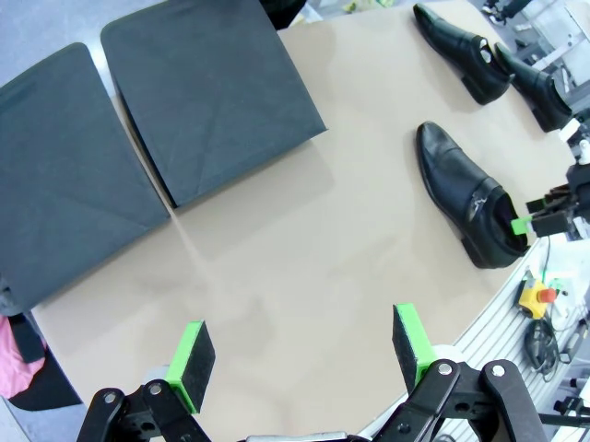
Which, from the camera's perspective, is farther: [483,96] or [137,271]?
[483,96]

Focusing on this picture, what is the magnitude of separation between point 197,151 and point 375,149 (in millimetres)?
284

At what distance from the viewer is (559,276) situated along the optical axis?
27.33 inches

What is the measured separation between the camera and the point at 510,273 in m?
0.55

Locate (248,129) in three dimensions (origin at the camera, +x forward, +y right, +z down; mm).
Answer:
(383, -57, -116)

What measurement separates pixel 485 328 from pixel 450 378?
726mm

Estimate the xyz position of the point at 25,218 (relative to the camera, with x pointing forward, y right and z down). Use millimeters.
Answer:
(279, -296, -9)

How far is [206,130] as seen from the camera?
0.36 meters

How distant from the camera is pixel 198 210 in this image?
1.383 feet

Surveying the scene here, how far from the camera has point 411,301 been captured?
477mm

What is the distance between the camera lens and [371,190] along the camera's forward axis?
0.49 m

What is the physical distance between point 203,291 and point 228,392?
0.443 ft

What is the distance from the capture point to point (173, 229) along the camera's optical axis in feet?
1.34

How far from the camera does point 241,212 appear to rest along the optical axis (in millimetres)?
437

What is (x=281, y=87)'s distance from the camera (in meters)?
0.40

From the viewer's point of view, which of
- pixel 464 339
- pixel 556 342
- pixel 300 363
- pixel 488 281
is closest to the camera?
pixel 300 363

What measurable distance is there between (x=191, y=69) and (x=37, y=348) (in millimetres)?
882

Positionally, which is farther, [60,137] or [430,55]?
[430,55]

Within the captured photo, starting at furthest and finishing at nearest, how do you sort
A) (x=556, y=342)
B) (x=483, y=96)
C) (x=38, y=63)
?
(x=556, y=342)
(x=483, y=96)
(x=38, y=63)

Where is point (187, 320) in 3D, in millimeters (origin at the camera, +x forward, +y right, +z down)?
(391, -136, 117)

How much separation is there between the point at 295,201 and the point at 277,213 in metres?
0.03

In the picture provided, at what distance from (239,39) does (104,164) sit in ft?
0.74
